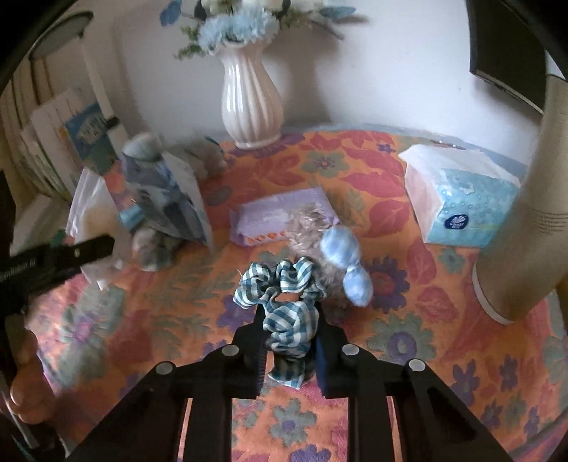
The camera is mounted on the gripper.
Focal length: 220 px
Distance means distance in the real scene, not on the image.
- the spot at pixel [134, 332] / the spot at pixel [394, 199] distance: 27 cm.
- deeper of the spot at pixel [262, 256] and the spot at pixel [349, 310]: The spot at pixel [262, 256].
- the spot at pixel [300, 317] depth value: 9 cm.
